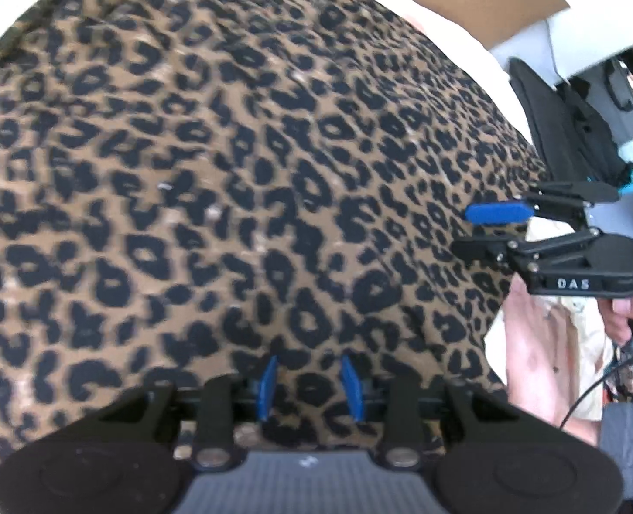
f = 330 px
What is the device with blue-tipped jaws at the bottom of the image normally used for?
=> Gripping and picking up objects
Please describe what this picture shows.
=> A brown and black leopard-print fabric fills most of the view, with a gripper's blue-tipped jaws at the bottom and another blue-tipped gripper near a person's hand on the right.
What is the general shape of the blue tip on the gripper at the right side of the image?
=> Elongated, with a rounded end
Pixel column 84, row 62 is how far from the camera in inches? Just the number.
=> 5.3
